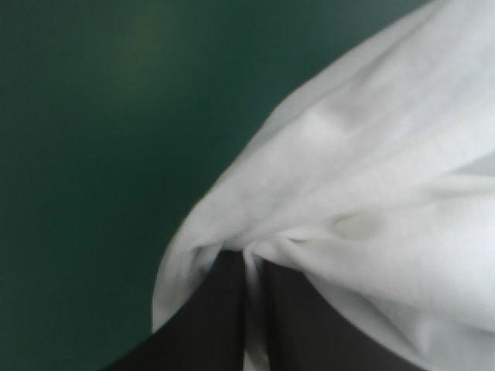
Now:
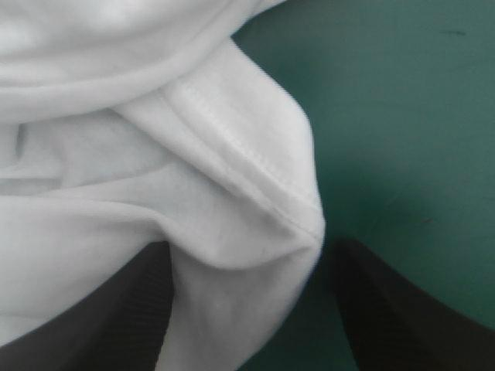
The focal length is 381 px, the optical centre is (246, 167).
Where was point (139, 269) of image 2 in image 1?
on the gripper
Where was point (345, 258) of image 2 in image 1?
on the gripper
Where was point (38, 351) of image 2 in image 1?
on the gripper
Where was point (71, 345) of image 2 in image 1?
on the gripper
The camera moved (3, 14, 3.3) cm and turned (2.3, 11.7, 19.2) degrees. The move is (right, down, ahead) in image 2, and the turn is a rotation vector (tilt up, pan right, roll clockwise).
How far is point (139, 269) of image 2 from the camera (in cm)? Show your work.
Same point in image 1: it moves with the camera, so can't triangulate
Depth by eye ≈ 9.9 cm
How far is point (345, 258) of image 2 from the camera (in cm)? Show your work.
Same point in image 1: it moves with the camera, so can't triangulate
Depth by eye ≈ 11.1 cm
